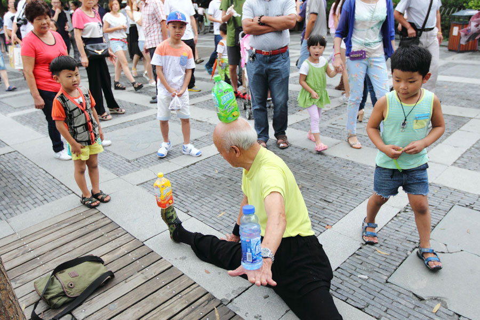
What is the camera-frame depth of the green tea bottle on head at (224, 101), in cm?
237.7
